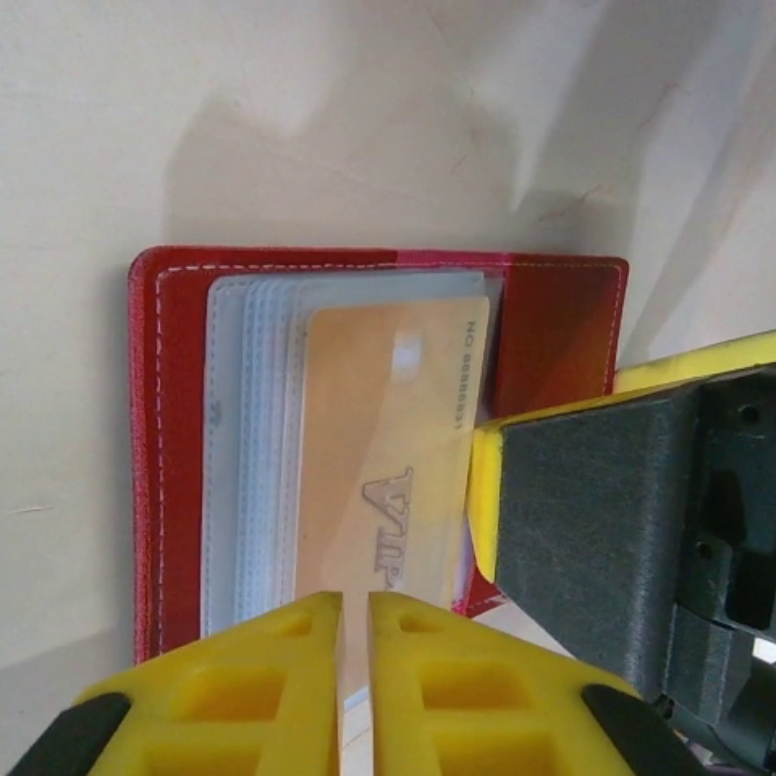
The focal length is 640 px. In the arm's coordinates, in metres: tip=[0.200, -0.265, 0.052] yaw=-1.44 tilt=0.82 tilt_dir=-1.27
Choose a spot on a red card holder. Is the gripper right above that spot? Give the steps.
Red card holder: at (561, 299)
Where the gripper would land: (268, 568)
Offset right in the picture ≈ 0.106 m
Offset up in the picture ≈ 0.029 m
Picture right, in the arm's axes = (cos(yaw), sin(yaw)) = (cos(-1.44), sin(-1.44)) = (0.130, -0.991)
Picture up, in the arm's axes = (-sin(yaw), cos(yaw)) = (0.991, 0.130)
Move = offset right · picture right + offset up · picture up = 0.106 · (0.130, -0.991) + 0.029 · (0.991, 0.130) = (0.043, -0.101) m
New position = tip + move = (0.200, -0.265) + (0.043, -0.101) = (0.243, -0.366) m
Distance to move = √(0.043² + (-0.101)²) = 0.110 m
Lined up (within 0.02 m)? 0.110 ≥ 0.02, so no
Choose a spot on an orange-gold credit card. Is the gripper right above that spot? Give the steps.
Orange-gold credit card: at (393, 371)
Where the gripper would land: (268, 568)
Offset right in the picture ≈ 0.028 m
Offset up in the picture ≈ 0.029 m
Picture right, in the arm's axes = (cos(yaw), sin(yaw)) = (cos(-1.44), sin(-1.44)) = (0.130, -0.991)
Picture up, in the arm's axes = (-sin(yaw), cos(yaw)) = (0.991, 0.130)
Move = offset right · picture right + offset up · picture up = 0.028 · (0.130, -0.991) + 0.029 · (0.991, 0.130) = (0.032, -0.024) m
New position = tip + move = (0.200, -0.265) + (0.032, -0.024) = (0.232, -0.289) m
Distance to move = √(0.032² + (-0.024)²) = 0.040 m
Lined up (within 0.02 m)? 0.040 ≥ 0.02, so no
